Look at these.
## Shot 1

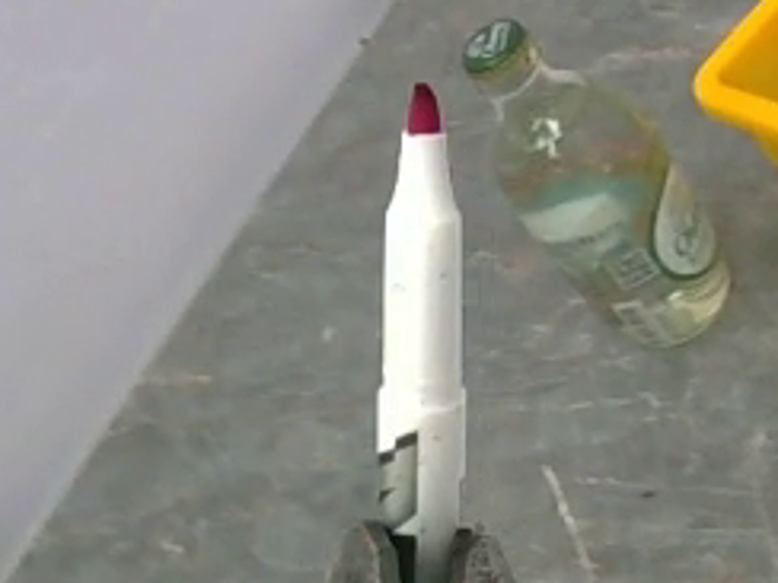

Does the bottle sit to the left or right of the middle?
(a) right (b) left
a
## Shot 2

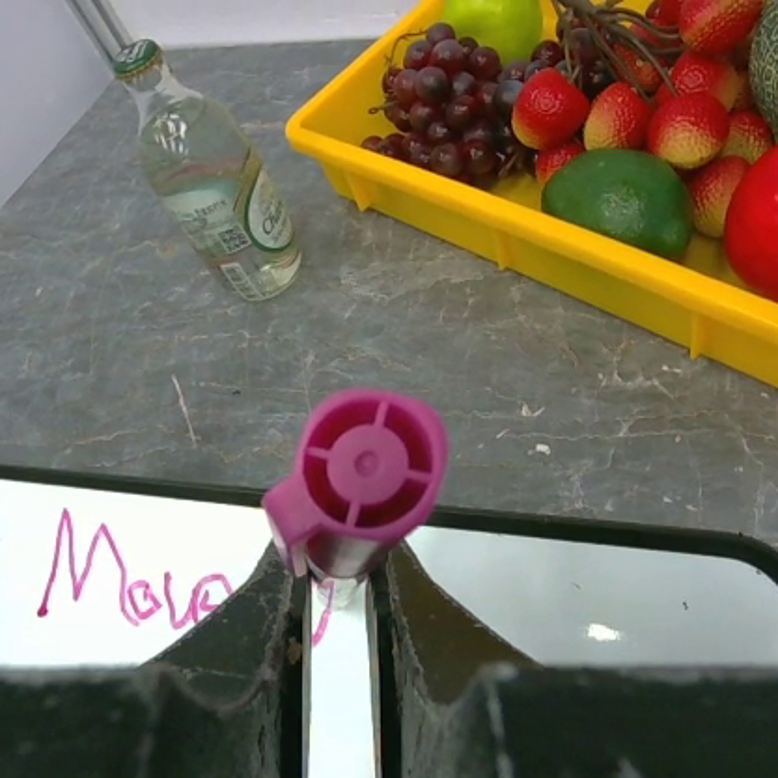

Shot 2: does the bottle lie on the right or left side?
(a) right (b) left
b
